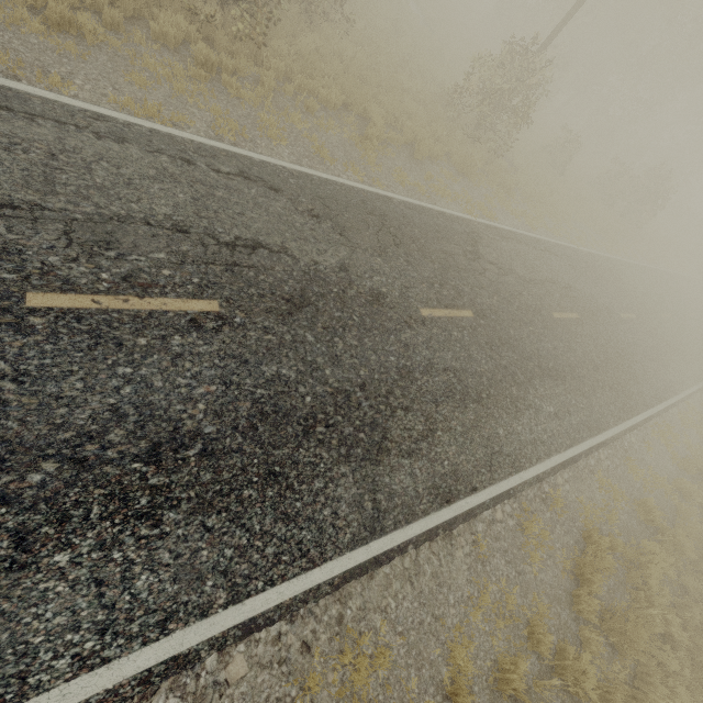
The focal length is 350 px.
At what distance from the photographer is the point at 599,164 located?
96.4ft

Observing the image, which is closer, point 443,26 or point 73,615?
point 73,615

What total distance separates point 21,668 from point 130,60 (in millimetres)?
8786

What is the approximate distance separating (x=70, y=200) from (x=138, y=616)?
4.85m

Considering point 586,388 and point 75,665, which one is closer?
point 75,665

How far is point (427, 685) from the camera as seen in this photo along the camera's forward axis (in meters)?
4.41

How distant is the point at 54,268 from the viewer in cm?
404

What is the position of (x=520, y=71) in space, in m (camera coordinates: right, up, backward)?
(6.49, 10.76, -13.52)

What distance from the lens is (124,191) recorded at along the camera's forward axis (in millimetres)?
4996

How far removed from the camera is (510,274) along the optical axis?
10484 mm

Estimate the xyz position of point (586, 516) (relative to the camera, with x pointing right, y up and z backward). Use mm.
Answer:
(5069, -3573, -7598)

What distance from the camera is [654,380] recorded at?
42.8ft

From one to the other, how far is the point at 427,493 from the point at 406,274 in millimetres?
4484

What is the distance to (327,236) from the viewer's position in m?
6.88

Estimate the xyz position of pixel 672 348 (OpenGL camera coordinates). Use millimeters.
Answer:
(14725, 126, -16109)

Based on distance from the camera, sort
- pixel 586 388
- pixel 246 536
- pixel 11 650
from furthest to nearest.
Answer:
pixel 586 388 > pixel 246 536 > pixel 11 650

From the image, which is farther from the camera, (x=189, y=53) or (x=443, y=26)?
(x=443, y=26)

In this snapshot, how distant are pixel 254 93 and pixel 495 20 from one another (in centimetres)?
3288

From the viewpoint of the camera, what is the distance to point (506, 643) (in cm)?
526

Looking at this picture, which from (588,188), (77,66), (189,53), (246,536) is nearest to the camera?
(246,536)

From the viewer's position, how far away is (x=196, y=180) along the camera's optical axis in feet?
19.1

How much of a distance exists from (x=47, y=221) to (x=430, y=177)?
9877 millimetres
